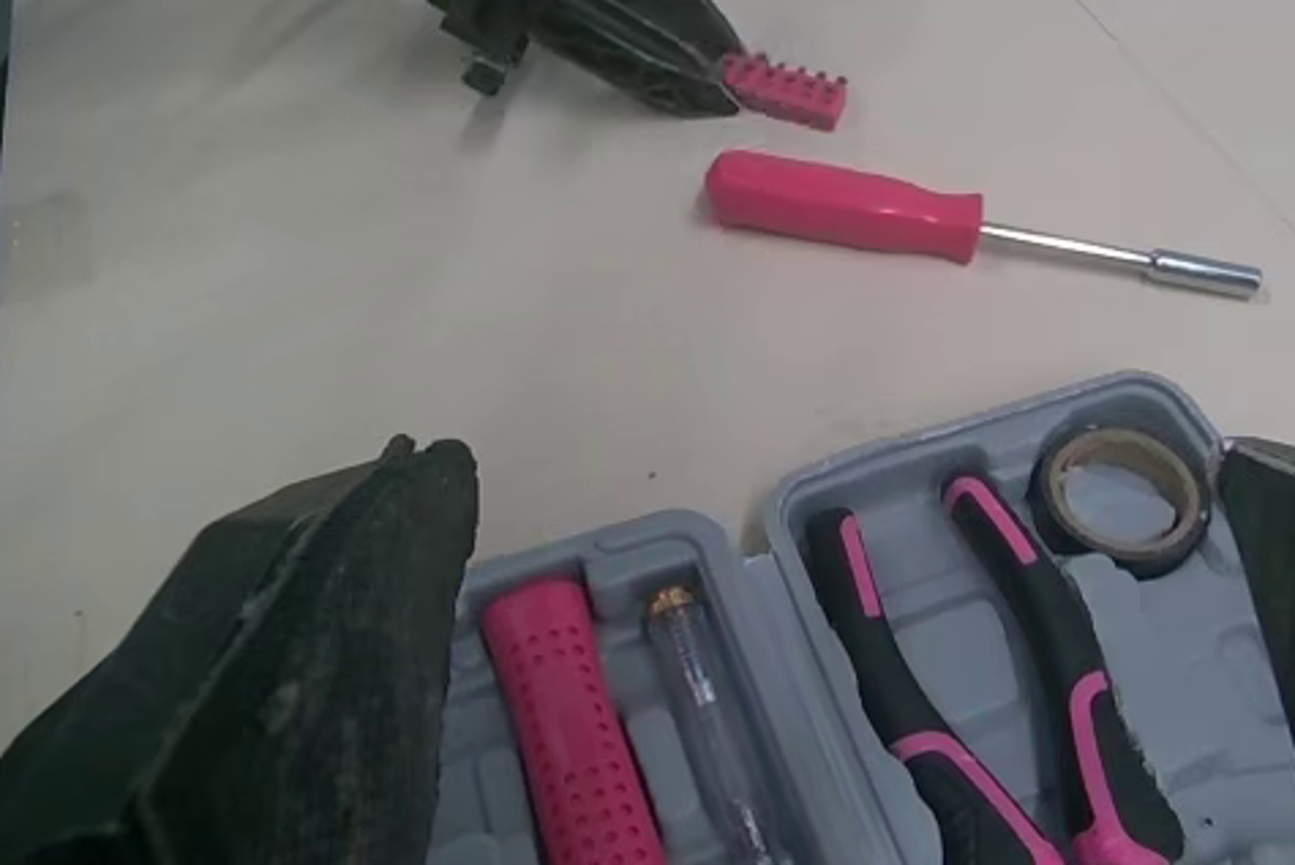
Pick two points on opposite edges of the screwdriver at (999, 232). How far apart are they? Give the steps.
Real size: about 17.1 cm
Endpoints: (706, 182), (1259, 277)
Size in the image = sqrt((1259 - 706)^2 + (277 - 182)^2) = 561 px
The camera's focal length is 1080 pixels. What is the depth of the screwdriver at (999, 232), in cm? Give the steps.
Depth = focal length * real size / size in the image = 1080 * 17.1 / 561 = 32.9 cm
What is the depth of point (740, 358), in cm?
30.9
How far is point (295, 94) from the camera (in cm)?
37.6
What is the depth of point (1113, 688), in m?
0.24
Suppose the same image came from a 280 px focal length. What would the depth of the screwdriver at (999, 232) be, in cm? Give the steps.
Depth = focal length * real size / size in the image = 280 * 17.1 / 561 = 8.5 cm
